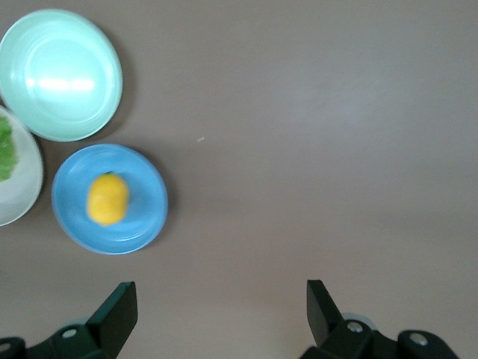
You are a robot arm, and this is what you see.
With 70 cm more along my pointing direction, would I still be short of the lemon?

No

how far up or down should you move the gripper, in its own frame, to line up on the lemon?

Up by 0.3 cm

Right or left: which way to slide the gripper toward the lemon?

Left

